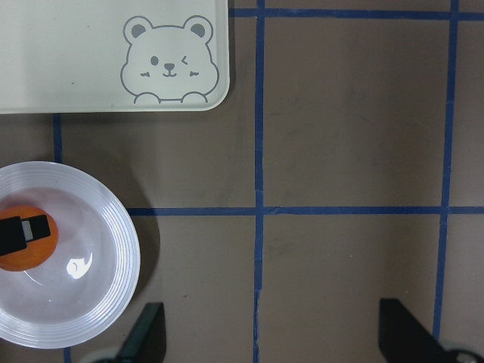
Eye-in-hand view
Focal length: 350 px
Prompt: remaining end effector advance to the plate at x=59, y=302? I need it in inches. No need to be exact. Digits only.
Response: 10

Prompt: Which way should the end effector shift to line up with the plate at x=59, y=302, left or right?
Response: left

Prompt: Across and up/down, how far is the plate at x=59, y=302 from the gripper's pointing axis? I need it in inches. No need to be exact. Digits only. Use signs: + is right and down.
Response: [-9, 5]

